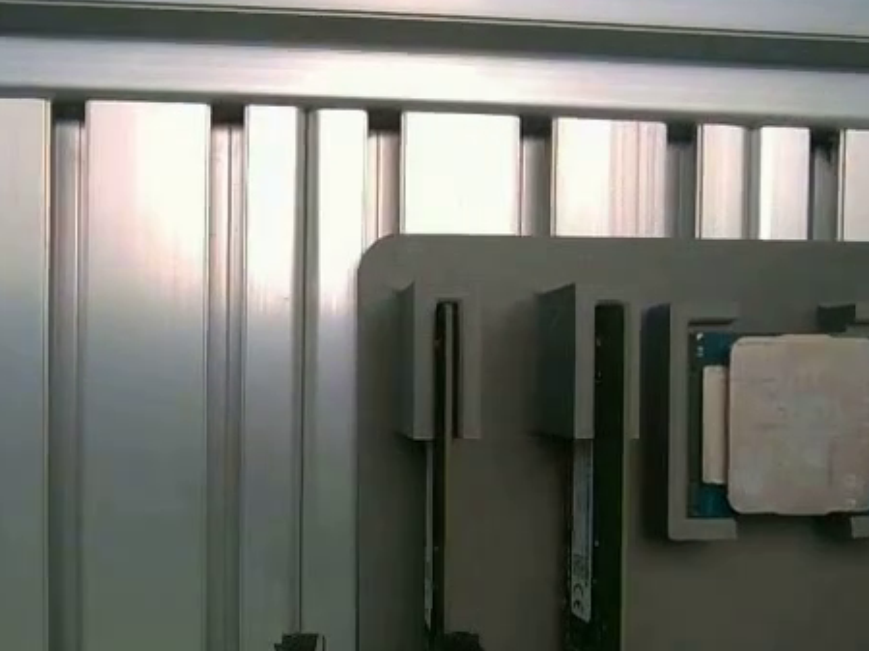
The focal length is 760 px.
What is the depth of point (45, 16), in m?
0.190
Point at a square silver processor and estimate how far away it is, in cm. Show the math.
Position in the image: (804, 391)
Endpoints: (803, 335), (803, 514)
Size in the image = 514 - 335 = 179 px
Physical size: about 4.4 cm
Depth = focal length * physical size / size in the image = 760 * 4.4 / 179 = 18.7 cm
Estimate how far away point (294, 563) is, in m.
0.195
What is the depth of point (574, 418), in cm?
17.0
